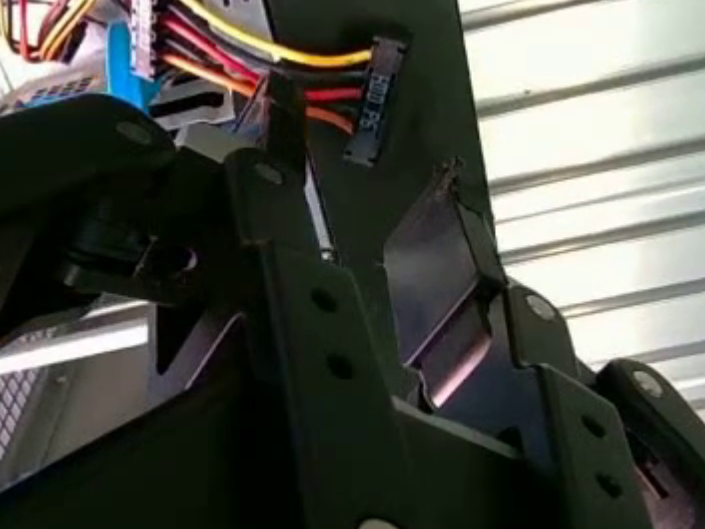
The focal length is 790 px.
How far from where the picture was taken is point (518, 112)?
361 millimetres

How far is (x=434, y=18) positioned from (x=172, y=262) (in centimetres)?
7.9

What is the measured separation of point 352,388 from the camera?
0.081 metres

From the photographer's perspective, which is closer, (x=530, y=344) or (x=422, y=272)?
(x=530, y=344)

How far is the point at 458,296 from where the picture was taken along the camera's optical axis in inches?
5.04

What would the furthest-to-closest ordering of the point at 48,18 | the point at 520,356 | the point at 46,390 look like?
the point at 46,390
the point at 48,18
the point at 520,356

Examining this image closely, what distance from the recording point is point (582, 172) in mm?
380

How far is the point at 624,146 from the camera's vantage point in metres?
0.374

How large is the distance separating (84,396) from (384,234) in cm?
17.5

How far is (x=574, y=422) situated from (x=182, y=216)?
5.8cm

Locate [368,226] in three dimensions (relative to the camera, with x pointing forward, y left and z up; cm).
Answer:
(18.1, -0.3, 0.9)

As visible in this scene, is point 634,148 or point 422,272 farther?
point 634,148

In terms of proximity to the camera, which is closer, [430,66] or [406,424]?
[406,424]

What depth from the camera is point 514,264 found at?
0.405 metres

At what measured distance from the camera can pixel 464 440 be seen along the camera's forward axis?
3.65 inches

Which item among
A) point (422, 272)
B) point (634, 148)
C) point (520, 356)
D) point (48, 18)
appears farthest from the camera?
point (634, 148)

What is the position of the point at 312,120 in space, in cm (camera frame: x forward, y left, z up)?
(16.6, 0.9, 3.1)

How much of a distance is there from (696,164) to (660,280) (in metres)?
0.065

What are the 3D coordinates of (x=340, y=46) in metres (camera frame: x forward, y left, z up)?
(0.158, 0.002, 0.044)

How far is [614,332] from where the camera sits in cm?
42.8

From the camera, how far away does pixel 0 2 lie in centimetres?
24.2

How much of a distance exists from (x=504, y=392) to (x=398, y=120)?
0.078 metres
